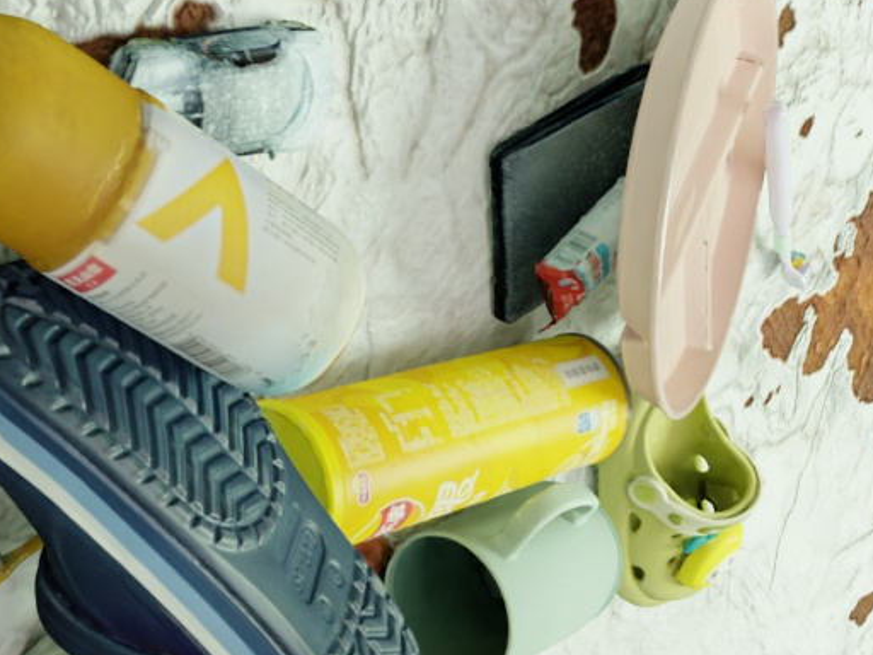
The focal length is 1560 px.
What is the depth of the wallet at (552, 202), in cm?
77.1
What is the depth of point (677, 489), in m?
0.874
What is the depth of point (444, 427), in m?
0.683
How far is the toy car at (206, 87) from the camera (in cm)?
57.1
